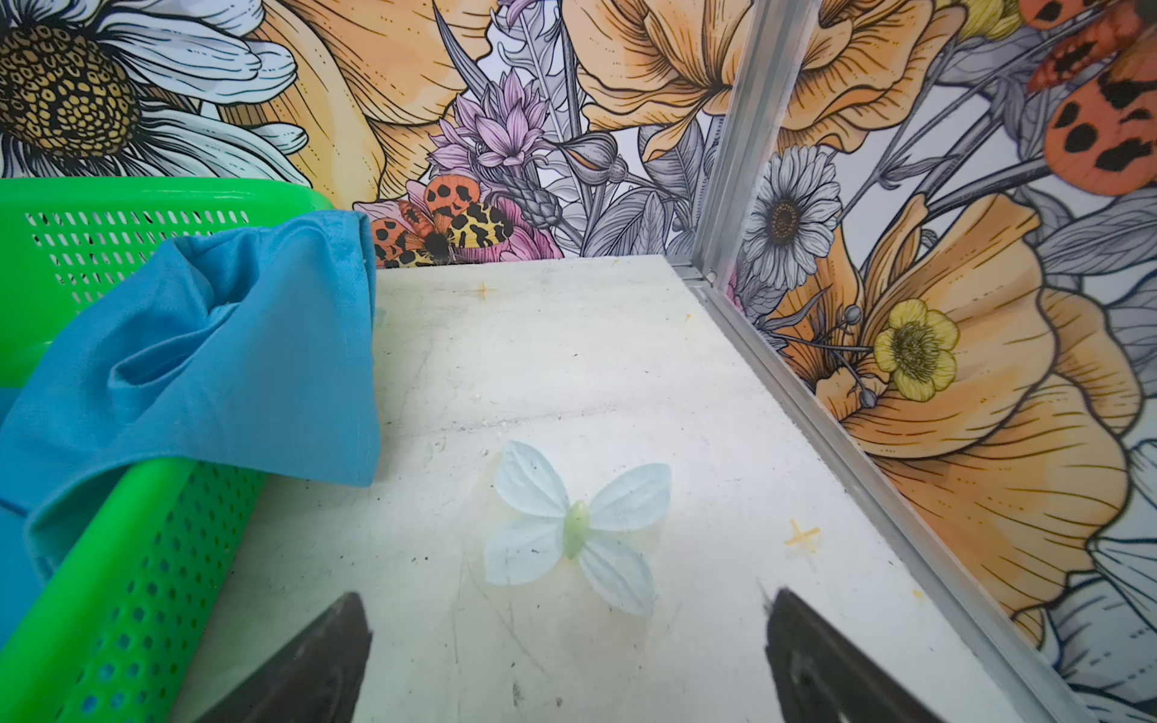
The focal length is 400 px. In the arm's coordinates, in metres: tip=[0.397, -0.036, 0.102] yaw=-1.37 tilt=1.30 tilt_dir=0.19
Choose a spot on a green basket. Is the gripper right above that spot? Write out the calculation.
Green basket: pixel (102, 234)
Going straight down, the gripper lands at: (553, 715)
Error right in the image ≈ -0.304 m
Error up in the image ≈ 0.228 m
Image right, in the arm's axes = (cos(yaw), sin(yaw)) = (cos(-1.37), sin(-1.37)) = (0.199, -0.980)
Image up, in the arm's axes = (-sin(yaw), cos(yaw)) = (0.980, 0.199)
Move = error right × image right + error up × image up = -0.304 × (0.199, -0.980) + 0.228 × (0.980, 0.199) = (0.163, 0.343) m
Target = tip + move = (0.397, -0.036) + (0.163, 0.343) = (0.560, 0.307) m
Length of the move = √(0.163² + 0.343²) = 0.380 m
Lined up (within 0.02 m)? 0.380 ≥ 0.02, so no
